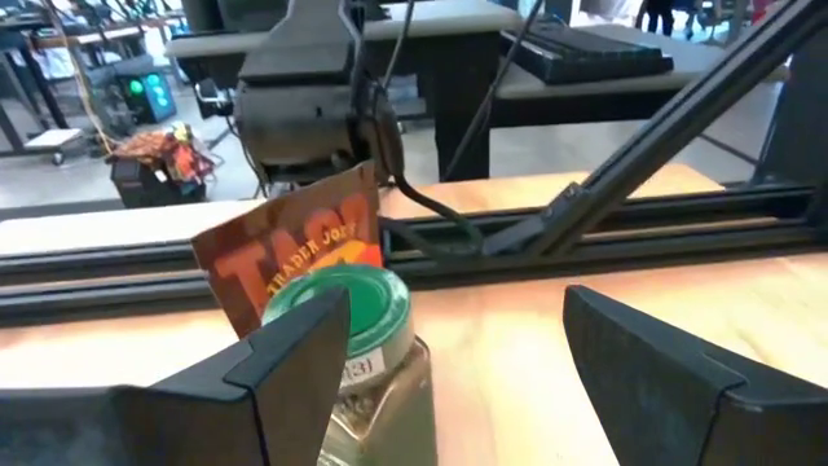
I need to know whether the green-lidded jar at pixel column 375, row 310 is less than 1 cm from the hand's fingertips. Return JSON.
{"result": false}
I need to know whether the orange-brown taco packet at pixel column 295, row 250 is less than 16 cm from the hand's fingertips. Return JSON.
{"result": true}
